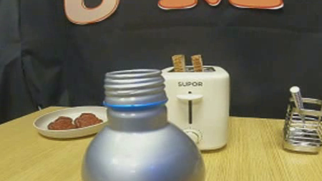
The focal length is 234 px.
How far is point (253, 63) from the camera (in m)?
0.61
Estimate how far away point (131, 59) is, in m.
0.77
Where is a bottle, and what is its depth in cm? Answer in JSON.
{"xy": [143, 170], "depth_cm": 10.2}
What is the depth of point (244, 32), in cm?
58.4
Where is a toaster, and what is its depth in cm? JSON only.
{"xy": [199, 105], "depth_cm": 38.8}
